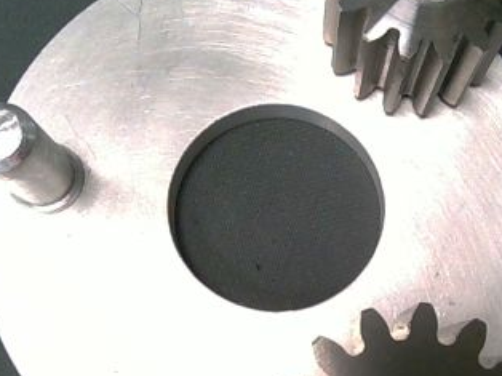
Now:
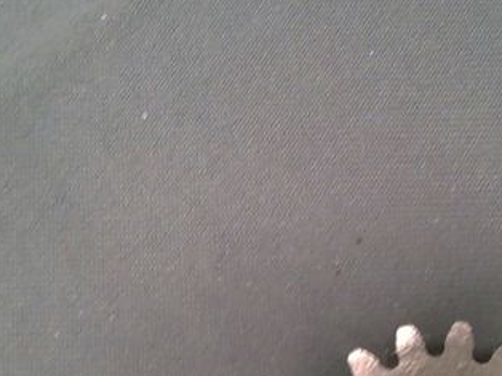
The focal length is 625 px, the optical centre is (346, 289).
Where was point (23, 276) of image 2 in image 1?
out of view
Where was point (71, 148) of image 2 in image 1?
out of view
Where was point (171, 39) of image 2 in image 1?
out of view
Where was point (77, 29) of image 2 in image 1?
out of view
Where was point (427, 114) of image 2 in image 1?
out of view
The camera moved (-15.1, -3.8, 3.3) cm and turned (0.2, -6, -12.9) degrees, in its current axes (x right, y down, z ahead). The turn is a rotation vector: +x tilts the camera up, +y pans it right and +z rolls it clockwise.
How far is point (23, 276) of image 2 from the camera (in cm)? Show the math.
In image 1: out of view, so can't triangulate
Estimated depth ≈ 12.0 cm
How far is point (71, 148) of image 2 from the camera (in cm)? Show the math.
In image 1: out of view, so can't triangulate
Estimated depth ≈ 12.3 cm
